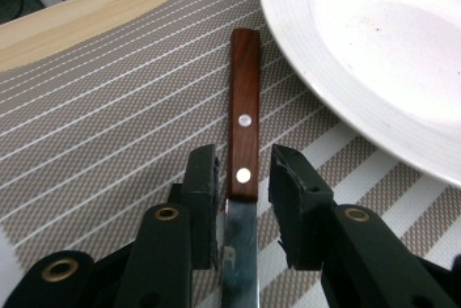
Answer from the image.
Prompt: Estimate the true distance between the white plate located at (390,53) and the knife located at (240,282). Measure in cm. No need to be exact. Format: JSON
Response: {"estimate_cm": 15}

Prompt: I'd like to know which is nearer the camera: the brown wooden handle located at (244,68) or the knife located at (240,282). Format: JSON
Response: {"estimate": "knife"}

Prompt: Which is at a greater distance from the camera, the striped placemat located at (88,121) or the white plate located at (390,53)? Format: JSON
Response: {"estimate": "white plate"}

